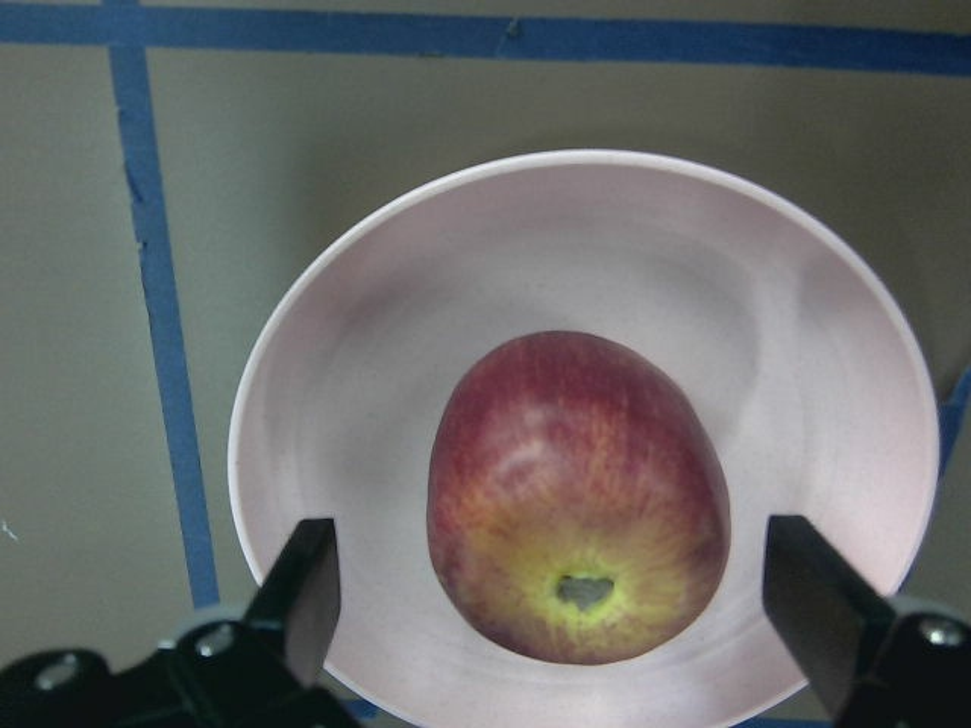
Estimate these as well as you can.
How wide must the gripper open to fit around the apple?
a. 2 in b. 4 in c. 7 in d. 3 in
d.
Quick one: the apple or the bowl, which is farther out from the camera?
a. the apple b. the bowl
b.
